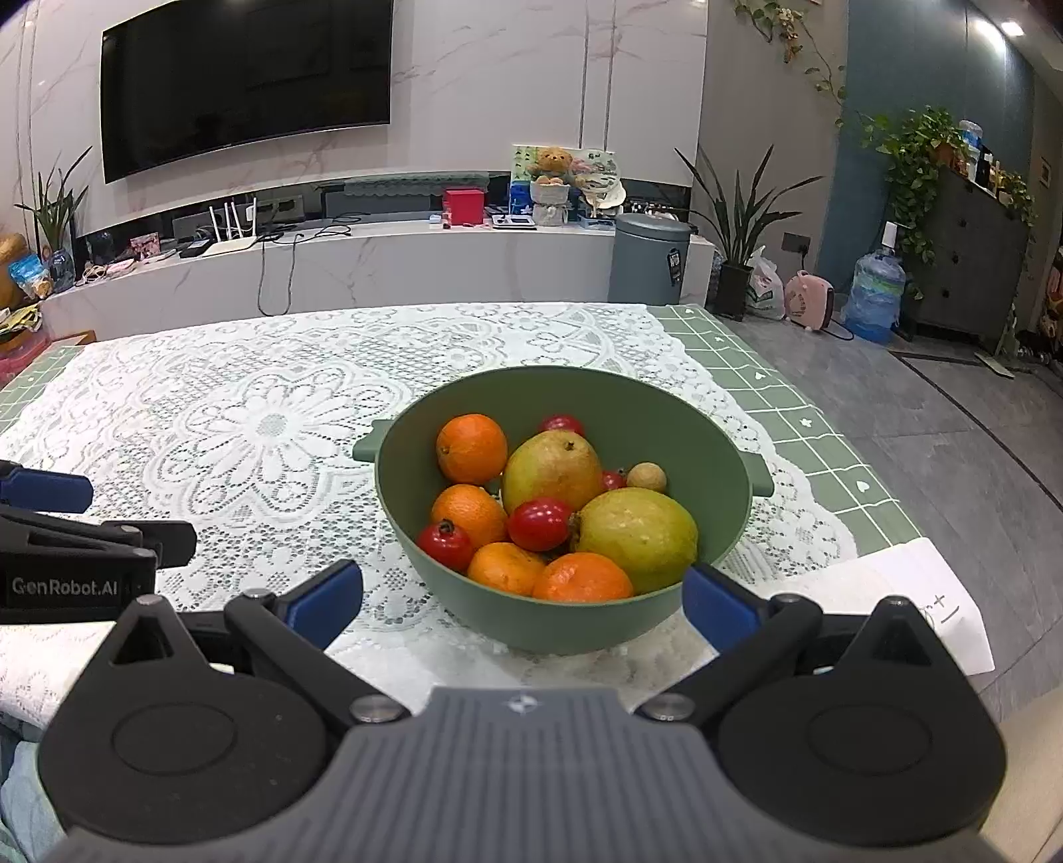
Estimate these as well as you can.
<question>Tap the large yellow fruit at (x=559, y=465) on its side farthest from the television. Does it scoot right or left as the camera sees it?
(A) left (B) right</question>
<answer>(A) left</answer>
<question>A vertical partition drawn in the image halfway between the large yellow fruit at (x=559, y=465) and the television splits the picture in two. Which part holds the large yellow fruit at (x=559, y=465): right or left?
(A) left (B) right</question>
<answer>(B) right</answer>
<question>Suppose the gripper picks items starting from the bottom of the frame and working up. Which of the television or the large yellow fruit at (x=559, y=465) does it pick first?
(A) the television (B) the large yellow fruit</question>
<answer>(B) the large yellow fruit</answer>
